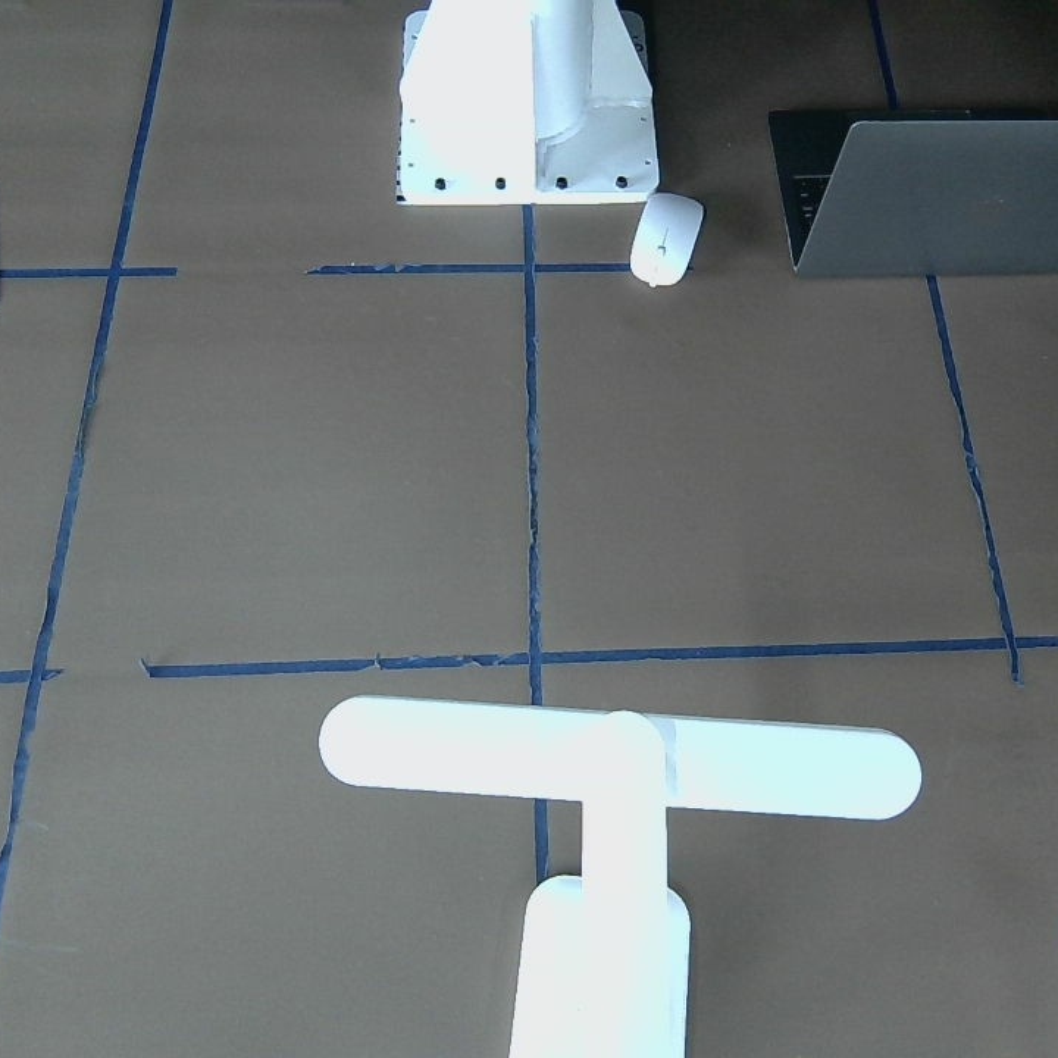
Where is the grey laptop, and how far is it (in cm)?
(876, 191), 87.7 cm
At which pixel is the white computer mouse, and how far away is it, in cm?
(666, 234), 99.2 cm
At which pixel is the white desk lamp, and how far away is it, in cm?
(606, 955), 42.3 cm
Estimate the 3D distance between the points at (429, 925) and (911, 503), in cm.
53.8
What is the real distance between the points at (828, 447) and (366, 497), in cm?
41.7
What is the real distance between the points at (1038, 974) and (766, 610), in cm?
33.7
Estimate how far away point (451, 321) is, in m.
0.97
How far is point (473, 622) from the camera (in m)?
0.85
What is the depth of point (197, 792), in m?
0.78
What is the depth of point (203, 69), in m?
1.08
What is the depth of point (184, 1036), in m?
0.71
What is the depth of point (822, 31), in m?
1.15
